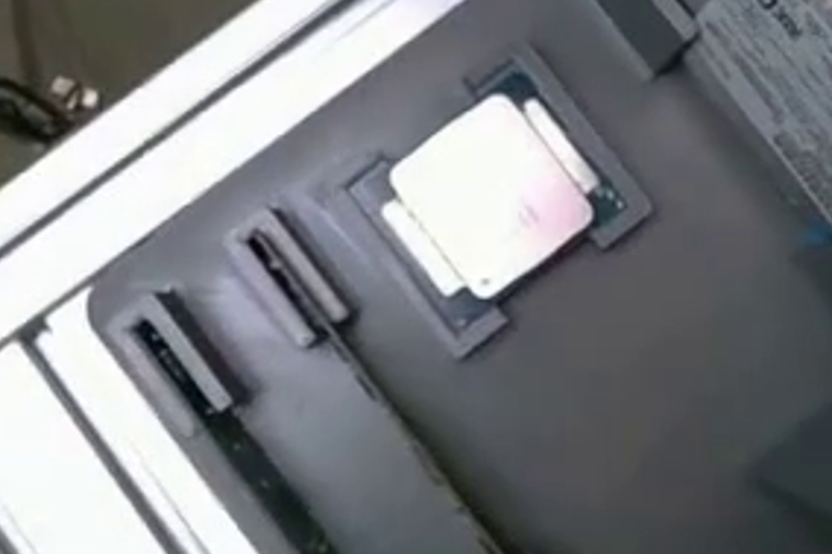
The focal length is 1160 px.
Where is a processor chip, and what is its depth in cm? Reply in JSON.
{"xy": [484, 189], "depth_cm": 29.1}
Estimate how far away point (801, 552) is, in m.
0.294
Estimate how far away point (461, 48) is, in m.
0.307
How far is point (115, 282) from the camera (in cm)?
31.1
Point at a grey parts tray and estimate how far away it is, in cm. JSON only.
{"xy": [607, 423], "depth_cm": 29.9}
